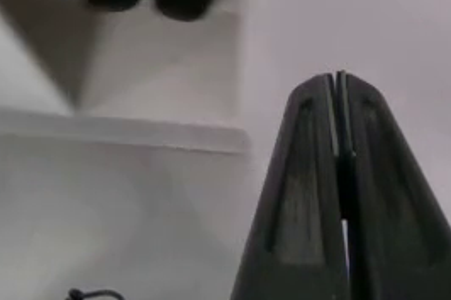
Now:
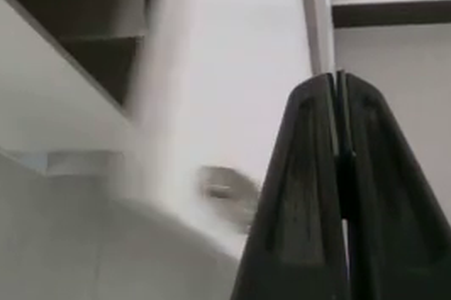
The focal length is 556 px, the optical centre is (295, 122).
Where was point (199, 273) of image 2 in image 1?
[98, 243]
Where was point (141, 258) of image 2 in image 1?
[37, 222]
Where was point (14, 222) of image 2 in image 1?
out of view
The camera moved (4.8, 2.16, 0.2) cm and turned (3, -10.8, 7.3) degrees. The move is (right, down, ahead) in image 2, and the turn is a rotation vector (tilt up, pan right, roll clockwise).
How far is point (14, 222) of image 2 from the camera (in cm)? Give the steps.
Match in image 1: out of view, so can't triangulate
Depth by eye ≈ 109.6 cm
